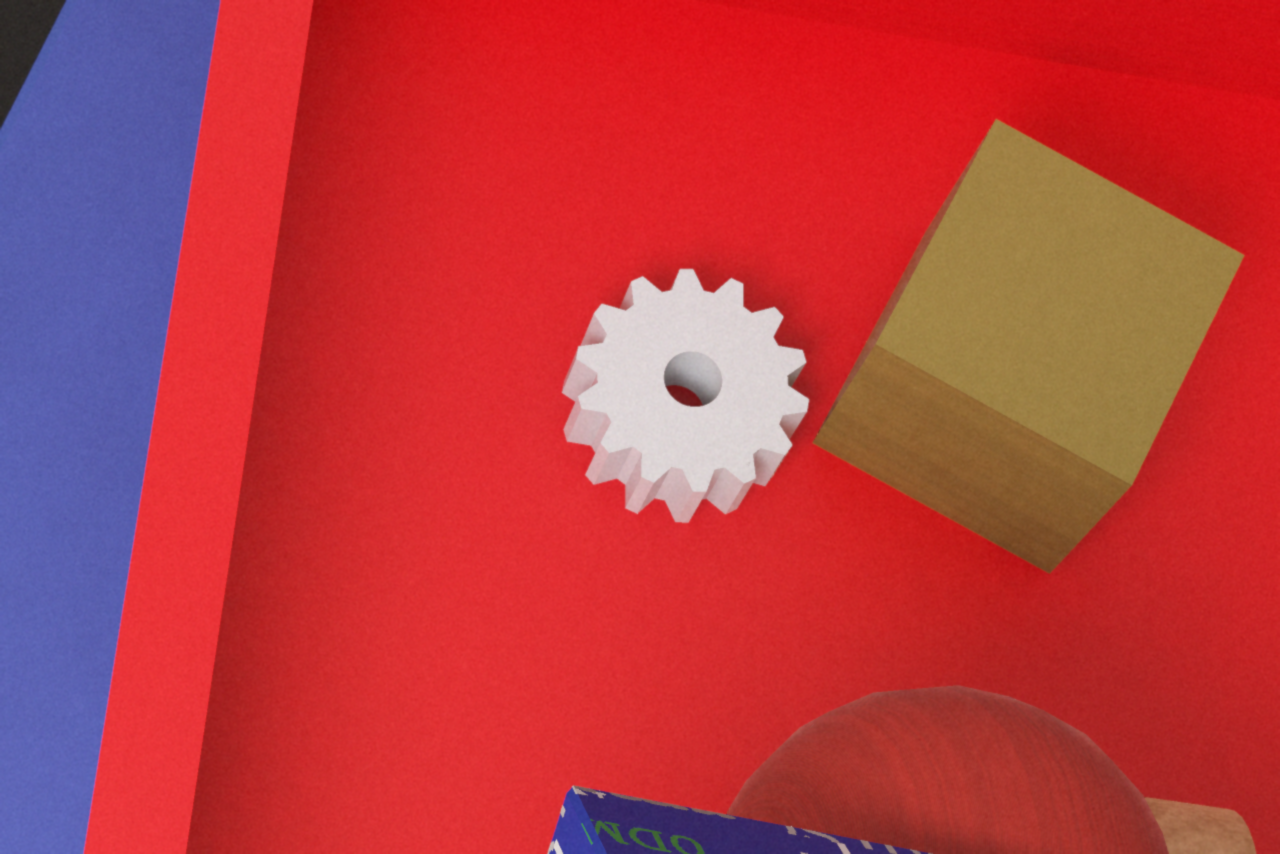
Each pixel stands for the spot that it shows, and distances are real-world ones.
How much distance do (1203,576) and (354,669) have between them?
14.1cm

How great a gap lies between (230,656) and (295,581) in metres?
0.02

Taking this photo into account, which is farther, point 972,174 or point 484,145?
point 484,145

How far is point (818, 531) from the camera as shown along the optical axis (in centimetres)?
55.2

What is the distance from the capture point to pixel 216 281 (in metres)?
0.47

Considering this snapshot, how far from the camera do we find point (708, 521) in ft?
1.80

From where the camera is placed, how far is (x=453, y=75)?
569mm

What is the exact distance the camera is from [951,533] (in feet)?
1.82

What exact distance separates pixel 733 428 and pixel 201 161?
105 mm

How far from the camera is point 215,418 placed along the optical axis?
0.47 metres

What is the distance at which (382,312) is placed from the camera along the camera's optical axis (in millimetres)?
552

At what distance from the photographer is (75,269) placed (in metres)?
0.55

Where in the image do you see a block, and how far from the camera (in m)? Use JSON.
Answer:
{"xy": [1029, 349], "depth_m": 0.521}

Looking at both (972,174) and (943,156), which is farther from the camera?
(943,156)

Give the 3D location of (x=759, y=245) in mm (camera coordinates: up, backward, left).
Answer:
(30, -568, -20)

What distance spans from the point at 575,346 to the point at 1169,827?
4.98 inches

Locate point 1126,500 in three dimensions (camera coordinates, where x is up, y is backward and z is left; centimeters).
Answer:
(-1.2, -56.3, -8.0)
